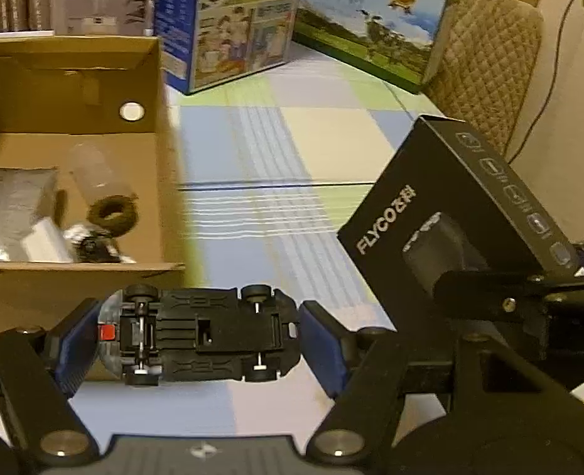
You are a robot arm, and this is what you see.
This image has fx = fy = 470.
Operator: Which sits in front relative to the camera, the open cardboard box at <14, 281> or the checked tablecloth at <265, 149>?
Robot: the open cardboard box
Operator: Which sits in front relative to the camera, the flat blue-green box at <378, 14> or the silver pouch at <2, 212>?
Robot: the silver pouch
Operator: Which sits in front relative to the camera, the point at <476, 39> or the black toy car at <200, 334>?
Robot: the black toy car at <200, 334>
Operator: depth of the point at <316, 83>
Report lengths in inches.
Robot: 29.1 inches
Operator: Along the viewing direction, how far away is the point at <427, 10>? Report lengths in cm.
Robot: 68.8 centimetres
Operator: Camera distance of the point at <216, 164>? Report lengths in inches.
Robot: 21.0 inches
